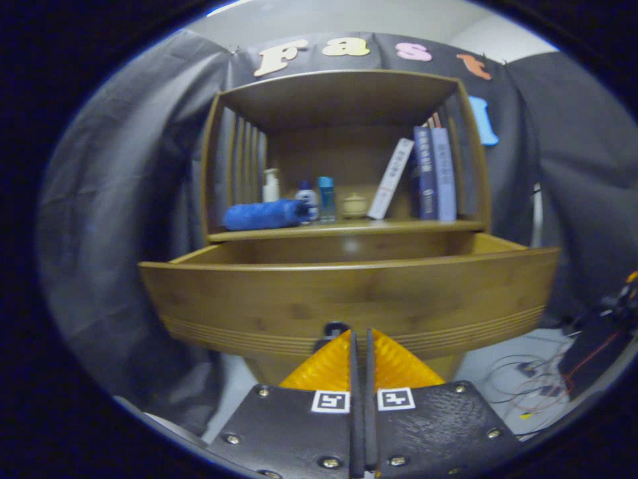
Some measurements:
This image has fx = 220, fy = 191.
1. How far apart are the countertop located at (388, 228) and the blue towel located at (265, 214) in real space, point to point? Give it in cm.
23.8
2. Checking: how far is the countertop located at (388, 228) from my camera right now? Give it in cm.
35.1
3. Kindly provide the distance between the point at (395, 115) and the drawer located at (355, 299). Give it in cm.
65.3
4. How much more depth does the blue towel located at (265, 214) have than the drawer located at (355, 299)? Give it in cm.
25.6
